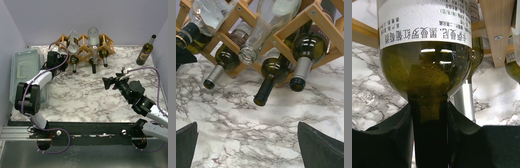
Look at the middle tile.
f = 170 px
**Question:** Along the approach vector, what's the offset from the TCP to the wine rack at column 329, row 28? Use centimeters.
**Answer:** 22.8 cm

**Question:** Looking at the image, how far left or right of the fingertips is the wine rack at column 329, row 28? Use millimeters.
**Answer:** right: 148 mm

